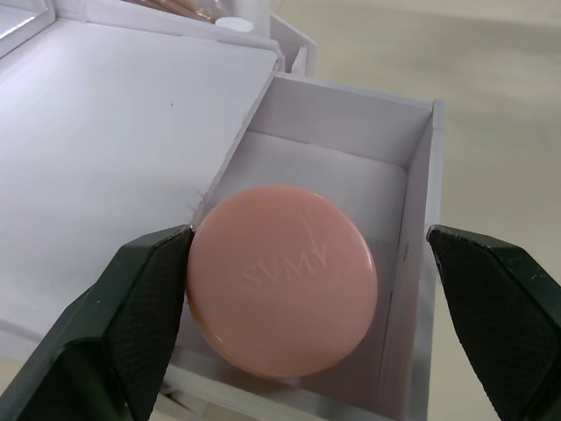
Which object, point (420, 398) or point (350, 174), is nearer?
point (420, 398)

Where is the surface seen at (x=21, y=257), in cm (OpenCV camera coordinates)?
(-7.7, 1.5, 10.1)

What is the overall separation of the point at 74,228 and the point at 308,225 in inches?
2.89

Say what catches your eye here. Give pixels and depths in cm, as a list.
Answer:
- round pink makeup sponge (282, 279): 8.5 cm

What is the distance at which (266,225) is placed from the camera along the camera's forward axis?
0.092 m

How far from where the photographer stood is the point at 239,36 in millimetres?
176

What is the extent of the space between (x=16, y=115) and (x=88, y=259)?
90 millimetres

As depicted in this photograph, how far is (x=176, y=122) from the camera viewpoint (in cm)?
14.0

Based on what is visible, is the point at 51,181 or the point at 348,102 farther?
the point at 348,102

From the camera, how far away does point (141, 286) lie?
6.8cm

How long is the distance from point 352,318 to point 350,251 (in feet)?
0.055

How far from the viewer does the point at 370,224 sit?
170mm

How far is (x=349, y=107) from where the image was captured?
0.174m

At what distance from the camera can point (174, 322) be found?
0.290 ft

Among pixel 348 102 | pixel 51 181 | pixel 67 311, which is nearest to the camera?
pixel 67 311

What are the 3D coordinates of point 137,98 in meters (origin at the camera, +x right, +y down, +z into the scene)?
(-0.063, -0.048, 0.151)

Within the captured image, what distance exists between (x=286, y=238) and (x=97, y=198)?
0.068 m

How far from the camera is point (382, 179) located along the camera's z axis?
186mm
